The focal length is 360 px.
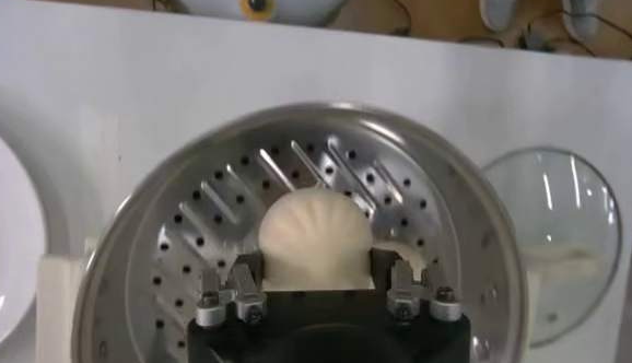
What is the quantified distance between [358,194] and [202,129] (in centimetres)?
21.1

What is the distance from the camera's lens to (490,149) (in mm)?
488

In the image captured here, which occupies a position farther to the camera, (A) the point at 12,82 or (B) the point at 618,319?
(B) the point at 618,319

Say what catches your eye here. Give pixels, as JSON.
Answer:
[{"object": "pleated cream baozi", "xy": [315, 225]}]

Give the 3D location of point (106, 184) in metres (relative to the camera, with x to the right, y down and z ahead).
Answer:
(-0.237, 0.003, 0.400)

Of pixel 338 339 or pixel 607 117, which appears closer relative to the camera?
pixel 338 339

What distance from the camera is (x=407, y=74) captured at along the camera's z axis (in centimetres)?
45.1

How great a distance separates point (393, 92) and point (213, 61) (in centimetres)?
21.8

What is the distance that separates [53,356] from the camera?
8.94 inches

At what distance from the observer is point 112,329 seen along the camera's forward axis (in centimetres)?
24.5

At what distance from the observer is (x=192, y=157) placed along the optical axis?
20.9 centimetres

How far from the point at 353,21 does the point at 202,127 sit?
0.890 meters

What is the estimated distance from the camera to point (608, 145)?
524mm

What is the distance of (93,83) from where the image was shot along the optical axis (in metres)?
0.383

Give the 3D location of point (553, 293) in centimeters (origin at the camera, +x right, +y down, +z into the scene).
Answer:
(35.4, 16.7, 53.8)

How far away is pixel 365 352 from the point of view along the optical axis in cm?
12.8

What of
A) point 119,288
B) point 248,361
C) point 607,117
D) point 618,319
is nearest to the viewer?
point 248,361

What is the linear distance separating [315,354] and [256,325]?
0.101 feet
